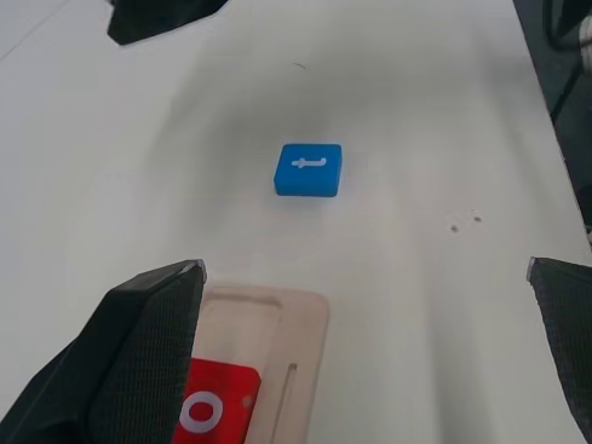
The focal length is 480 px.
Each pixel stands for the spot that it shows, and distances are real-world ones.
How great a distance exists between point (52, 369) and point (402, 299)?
0.144 meters

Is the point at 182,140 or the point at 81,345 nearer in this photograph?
the point at 81,345

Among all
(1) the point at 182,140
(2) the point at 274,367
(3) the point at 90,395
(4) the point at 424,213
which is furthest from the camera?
(1) the point at 182,140

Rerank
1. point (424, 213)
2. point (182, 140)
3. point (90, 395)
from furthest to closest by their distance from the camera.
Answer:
point (182, 140) > point (424, 213) > point (90, 395)

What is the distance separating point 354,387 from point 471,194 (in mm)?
115

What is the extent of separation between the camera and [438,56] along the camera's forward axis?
1.033 feet

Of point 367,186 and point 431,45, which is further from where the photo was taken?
point 431,45

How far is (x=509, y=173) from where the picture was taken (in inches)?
9.21

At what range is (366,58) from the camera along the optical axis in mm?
321

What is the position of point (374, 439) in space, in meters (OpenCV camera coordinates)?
(0.026, 0.071, 0.151)

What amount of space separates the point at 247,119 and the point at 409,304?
155mm

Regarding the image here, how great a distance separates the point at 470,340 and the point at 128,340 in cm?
13.9

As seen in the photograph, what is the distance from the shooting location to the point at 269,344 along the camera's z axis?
17.6cm

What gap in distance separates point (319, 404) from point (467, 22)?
30.1 centimetres

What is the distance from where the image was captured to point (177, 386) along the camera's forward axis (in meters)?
0.087

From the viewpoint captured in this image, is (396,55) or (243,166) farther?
(396,55)

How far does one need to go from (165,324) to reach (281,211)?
0.490 ft

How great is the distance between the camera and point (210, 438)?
0.468 feet

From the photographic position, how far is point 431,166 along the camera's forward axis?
242mm

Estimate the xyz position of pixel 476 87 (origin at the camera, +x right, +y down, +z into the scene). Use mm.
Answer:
(111, -83, 287)

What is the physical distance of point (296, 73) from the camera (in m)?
0.316

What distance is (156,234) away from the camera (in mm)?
227

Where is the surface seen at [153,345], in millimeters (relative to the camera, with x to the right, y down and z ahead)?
(-22, 19, 75)
